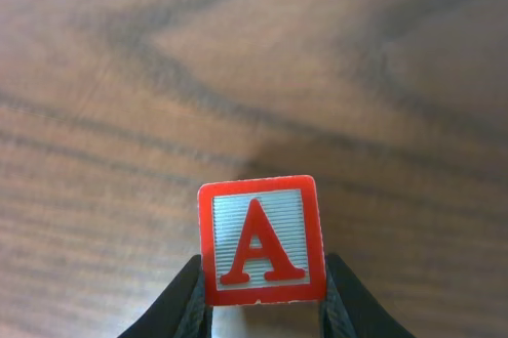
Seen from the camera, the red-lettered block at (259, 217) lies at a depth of 8.3 cm.
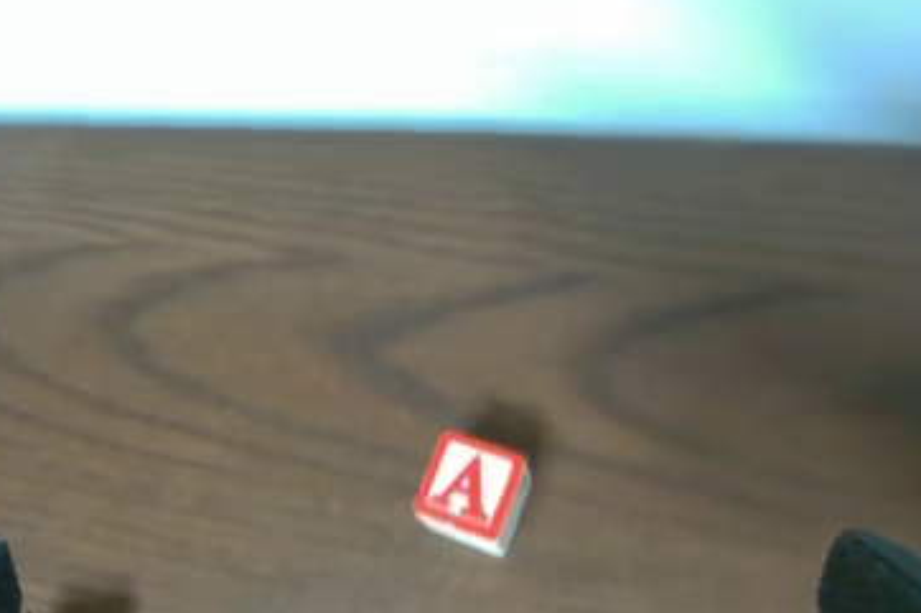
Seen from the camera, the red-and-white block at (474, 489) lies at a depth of 26.8 cm.
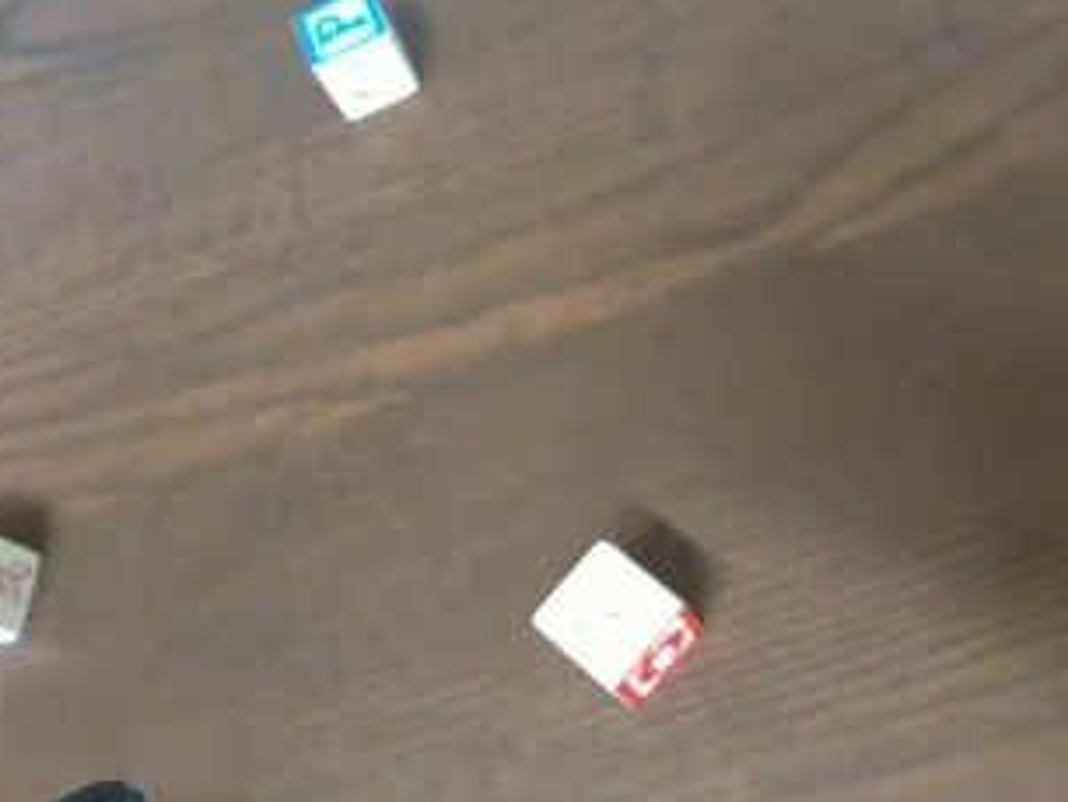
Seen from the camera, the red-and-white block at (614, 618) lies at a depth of 30.0 cm.
